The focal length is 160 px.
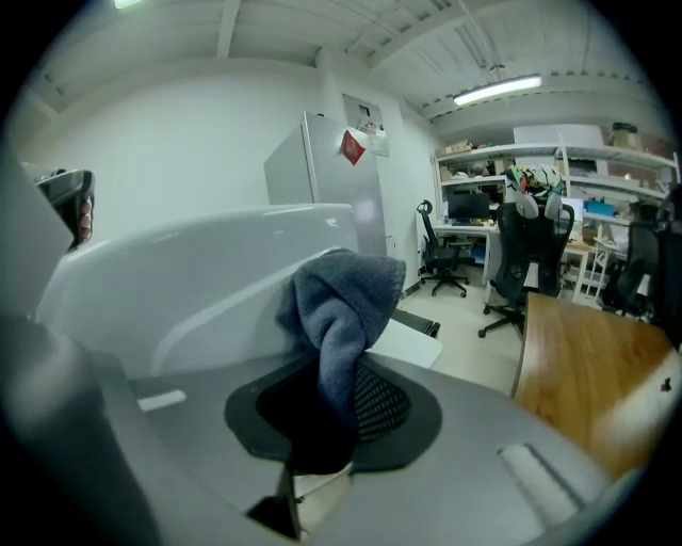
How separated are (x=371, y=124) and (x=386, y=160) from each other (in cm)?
38.2

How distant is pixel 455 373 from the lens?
851 mm

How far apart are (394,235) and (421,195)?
92.2 centimetres

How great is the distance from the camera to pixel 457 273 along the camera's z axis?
2.20 metres

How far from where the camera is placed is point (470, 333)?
1131 millimetres

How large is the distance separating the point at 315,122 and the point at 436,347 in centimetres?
92.5

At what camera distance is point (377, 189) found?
0.93 m

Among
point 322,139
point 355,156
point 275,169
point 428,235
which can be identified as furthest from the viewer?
point 428,235

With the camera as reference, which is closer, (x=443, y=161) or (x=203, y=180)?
(x=203, y=180)

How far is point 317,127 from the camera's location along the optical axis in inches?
22.69

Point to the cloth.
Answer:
(343,304)

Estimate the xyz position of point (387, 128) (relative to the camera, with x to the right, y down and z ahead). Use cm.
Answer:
(49.1, -147.8, 131.5)

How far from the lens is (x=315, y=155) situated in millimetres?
601

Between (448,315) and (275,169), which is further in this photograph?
(448,315)

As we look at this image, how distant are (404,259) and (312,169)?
1.42 m

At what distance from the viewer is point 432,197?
2.29m

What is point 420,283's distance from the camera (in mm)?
2080

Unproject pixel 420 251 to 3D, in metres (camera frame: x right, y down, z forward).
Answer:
(1.103, -0.269, 2.070)
